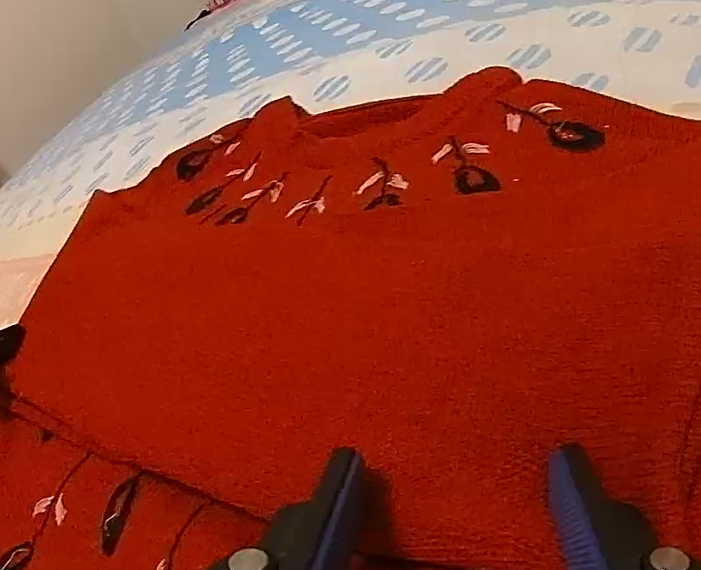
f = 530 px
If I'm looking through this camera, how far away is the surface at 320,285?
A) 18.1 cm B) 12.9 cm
A) 18.1 cm
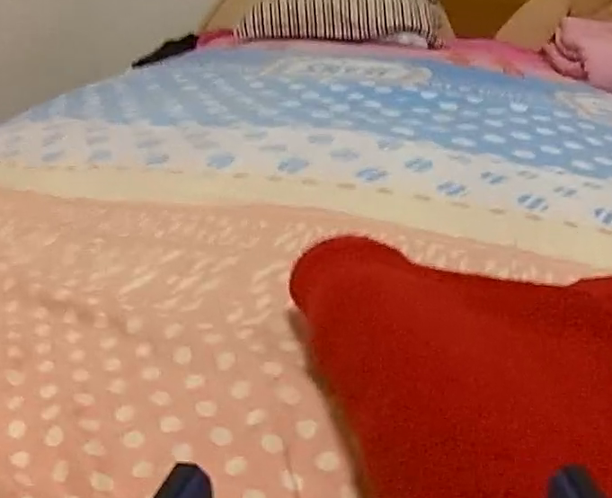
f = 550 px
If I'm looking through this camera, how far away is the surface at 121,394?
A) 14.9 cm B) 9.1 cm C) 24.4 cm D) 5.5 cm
C) 24.4 cm
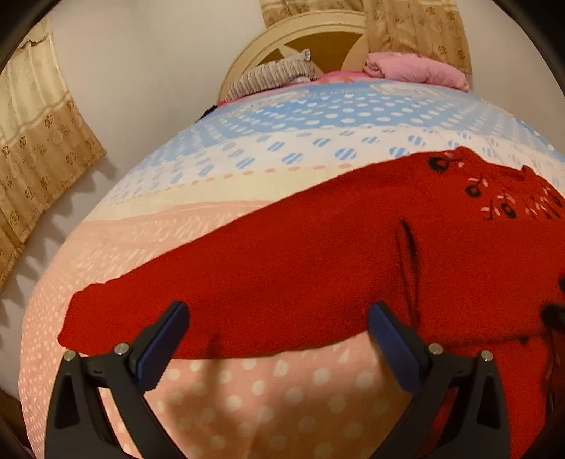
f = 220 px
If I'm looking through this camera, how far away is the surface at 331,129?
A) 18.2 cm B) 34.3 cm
B) 34.3 cm
